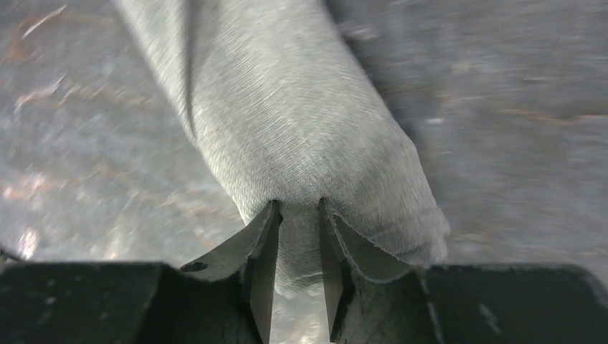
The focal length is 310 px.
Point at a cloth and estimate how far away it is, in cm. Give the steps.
Location: (292, 129)
Endpoints: (210, 169), (366, 79)
Size in the image = sqrt((366 - 210)^2 + (169 - 79)^2) = 180 px
Real size ≈ 9.0 cm
Distance from the camera = focal length * real size / size in the image = 310 * 9.0 / 180 = 15.5 cm
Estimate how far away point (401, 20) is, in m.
0.133
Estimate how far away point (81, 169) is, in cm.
18.9
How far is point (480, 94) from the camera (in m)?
0.132
